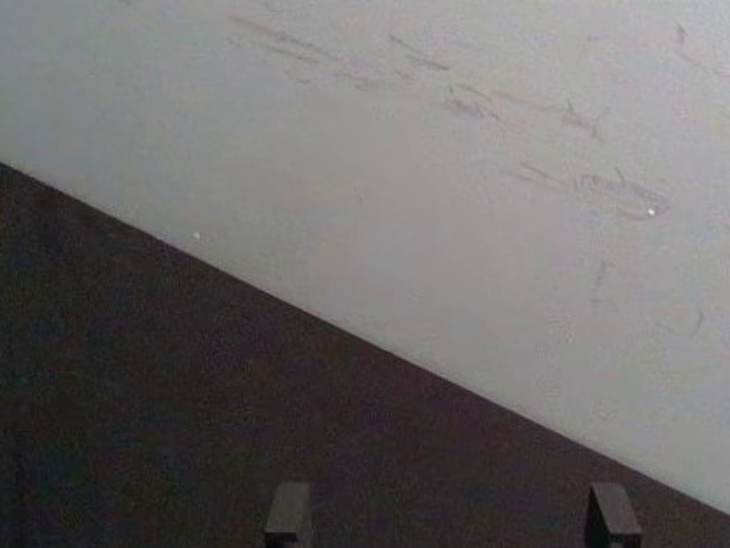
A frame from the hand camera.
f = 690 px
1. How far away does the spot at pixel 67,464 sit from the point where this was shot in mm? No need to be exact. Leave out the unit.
315
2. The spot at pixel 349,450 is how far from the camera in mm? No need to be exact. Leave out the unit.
367
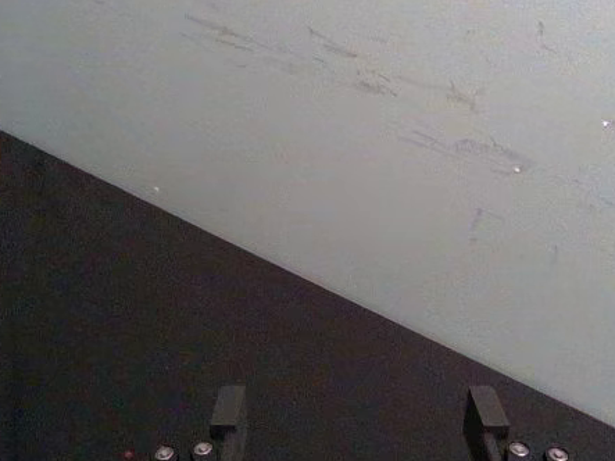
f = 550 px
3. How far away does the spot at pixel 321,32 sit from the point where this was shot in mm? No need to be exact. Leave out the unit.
390
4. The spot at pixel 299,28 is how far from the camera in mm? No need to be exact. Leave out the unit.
394
